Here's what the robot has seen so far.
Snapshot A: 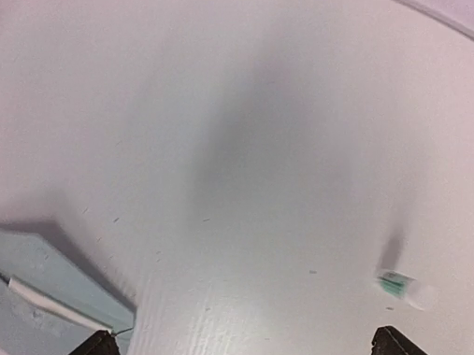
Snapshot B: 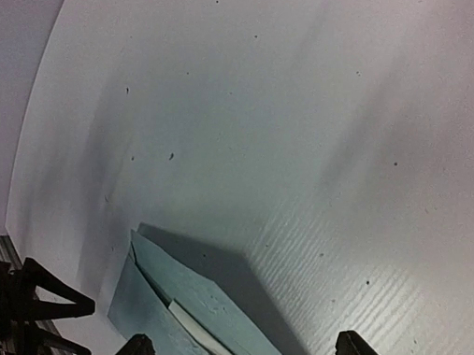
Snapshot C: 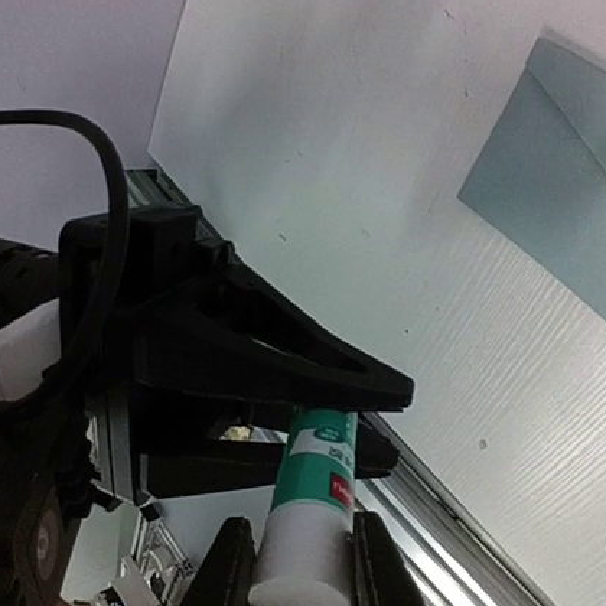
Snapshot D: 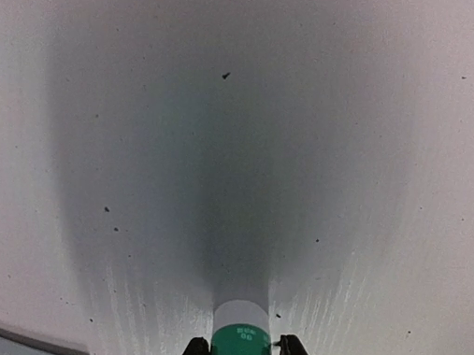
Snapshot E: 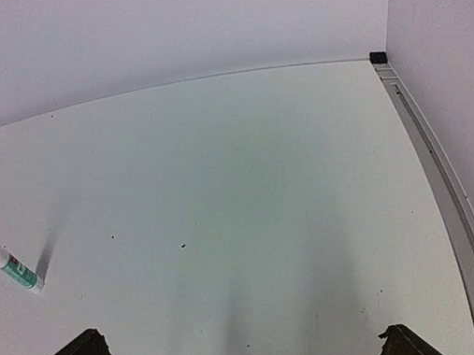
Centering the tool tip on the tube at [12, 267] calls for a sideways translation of 237 millimetres left.
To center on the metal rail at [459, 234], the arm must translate right.
